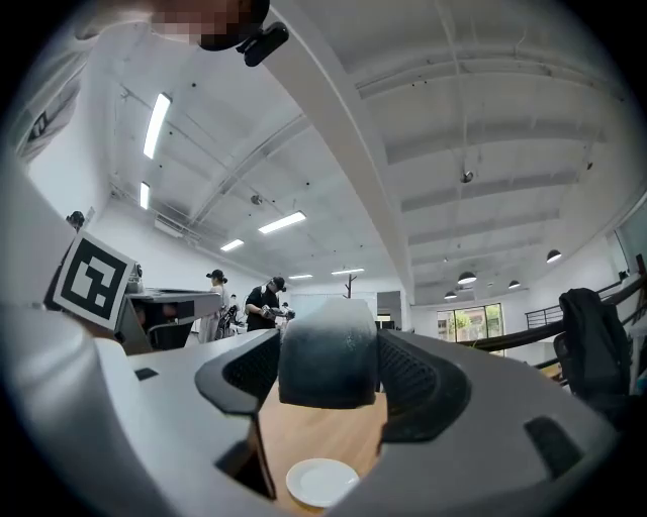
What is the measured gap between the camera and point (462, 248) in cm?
423.8

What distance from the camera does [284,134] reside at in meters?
1.882

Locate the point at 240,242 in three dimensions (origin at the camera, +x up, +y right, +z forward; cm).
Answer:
(39.3, -234.3, 381.6)

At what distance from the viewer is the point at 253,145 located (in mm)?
1997

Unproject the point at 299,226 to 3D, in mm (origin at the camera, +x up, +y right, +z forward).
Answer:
(910, -800, 4445)

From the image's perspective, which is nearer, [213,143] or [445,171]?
[213,143]

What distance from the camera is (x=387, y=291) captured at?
5806 mm

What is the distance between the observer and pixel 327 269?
717.5cm

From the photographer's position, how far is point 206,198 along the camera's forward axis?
121.52 inches

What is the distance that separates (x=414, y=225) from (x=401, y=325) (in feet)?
12.142

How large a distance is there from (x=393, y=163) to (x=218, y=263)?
648.4cm

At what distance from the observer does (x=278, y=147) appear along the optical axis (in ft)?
6.678

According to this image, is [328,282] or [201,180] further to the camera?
[328,282]

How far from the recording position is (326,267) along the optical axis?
718.6 cm

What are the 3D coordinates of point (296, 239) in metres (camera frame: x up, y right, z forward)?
(0.600, -1.026, 5.149)

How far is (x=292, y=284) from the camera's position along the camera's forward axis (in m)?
7.230

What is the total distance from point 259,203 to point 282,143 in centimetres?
103.7

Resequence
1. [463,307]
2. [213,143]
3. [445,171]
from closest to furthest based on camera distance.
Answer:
[213,143] < [445,171] < [463,307]

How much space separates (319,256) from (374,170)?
17.283 feet

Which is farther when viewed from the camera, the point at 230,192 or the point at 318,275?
the point at 318,275

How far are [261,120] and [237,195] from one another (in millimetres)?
2157

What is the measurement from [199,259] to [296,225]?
3.978 meters

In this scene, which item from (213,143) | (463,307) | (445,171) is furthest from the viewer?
(463,307)
